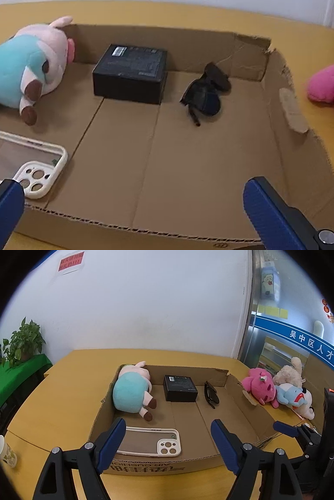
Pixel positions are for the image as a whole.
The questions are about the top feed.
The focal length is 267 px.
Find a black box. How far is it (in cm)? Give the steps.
Position in the image: (132, 73)
Edges: (93, 69), (166, 77)
Apparent span = sqrt((166 - 93)^2 + (77 - 69)^2) = 73 px
Physical span ≈ 10.4 cm
Depth = focal length * physical span / apparent span = 267 * 10.4 / 73 = 38.0 cm
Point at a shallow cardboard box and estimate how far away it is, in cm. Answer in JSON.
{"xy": [297, 157], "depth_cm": 25.1}
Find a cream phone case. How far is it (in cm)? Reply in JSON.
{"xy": [11, 154], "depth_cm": 30.5}
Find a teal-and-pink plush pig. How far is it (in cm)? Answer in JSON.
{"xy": [20, 70], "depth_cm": 32.0}
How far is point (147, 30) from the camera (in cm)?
43.6
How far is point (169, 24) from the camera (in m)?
0.665
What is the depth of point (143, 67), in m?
0.387
